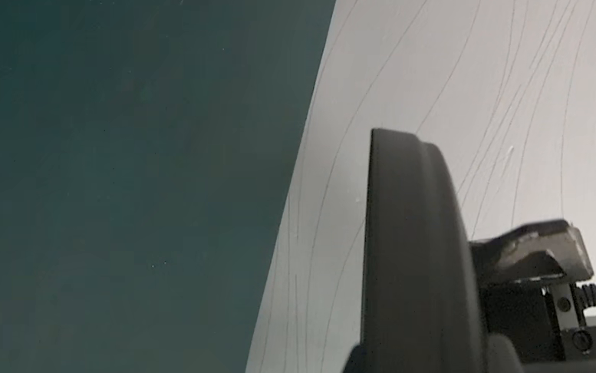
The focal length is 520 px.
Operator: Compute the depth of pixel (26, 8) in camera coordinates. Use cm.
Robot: 29.1cm
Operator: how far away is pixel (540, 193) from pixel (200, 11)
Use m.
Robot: 0.520m
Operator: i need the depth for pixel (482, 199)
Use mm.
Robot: 720mm
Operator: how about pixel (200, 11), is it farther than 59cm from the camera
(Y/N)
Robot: N
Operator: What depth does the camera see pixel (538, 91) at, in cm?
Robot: 69.8cm
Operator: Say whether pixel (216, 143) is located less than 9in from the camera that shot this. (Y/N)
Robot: N
